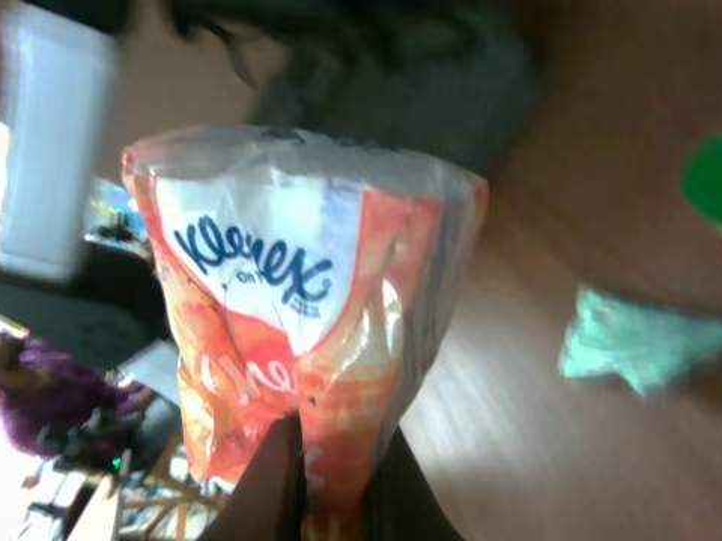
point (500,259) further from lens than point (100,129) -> Yes.
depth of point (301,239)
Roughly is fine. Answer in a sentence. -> Its depth is about 7 centimetres.
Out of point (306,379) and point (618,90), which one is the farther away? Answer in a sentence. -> I think point (618,90).
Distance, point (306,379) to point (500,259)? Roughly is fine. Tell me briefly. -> approx 56 centimetres
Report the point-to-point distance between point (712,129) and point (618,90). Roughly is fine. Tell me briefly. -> approx 13 centimetres
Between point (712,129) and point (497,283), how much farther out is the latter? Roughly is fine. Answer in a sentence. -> Depth difference is 14 centimetres.
